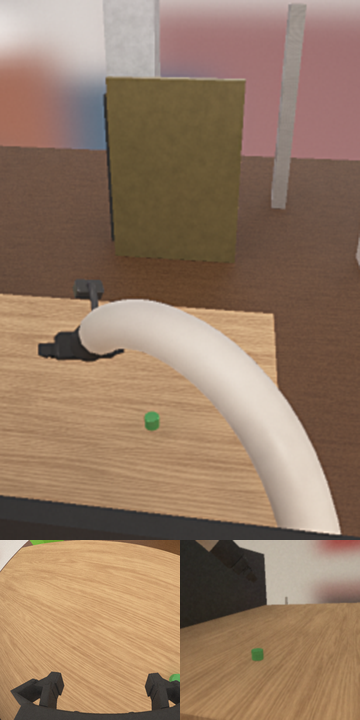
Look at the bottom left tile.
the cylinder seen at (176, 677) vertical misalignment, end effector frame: Down: 120 millimetres.
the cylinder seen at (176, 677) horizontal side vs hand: Right.
